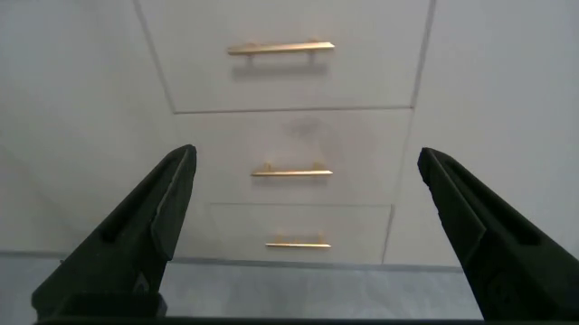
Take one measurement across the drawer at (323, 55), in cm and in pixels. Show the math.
Real span ~ 36.8 cm
Edges: (158, 55), (418, 55)
Span in pixels = 418 - 158 = 260 px
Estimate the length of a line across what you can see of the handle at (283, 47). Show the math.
Real span ~ 14.6 cm
Edges: (227, 50), (334, 45)
Span in pixels = sqrt((334 - 227)**2 + (50 - 45)**2) = 107 px
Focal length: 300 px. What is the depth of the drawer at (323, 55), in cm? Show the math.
Depth = focal length * real span / span in pixels = 300 * 36.8 / 260 = 42.5 cm
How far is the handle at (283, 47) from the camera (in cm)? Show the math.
Depth = focal length * real span / span in pixels = 300 * 14.6 / 107 = 40.9 cm
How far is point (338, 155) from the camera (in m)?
0.53
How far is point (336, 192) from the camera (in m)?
0.59
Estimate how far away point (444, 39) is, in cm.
38.1
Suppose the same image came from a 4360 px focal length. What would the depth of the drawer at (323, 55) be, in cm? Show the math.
Depth = focal length * real span / span in pixels = 4360 * 36.8 / 260 = 617.1 cm
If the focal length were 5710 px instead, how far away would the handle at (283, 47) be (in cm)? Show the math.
Depth = focal length * real span / span in pixels = 5710 * 14.6 / 107 = 779.1 cm
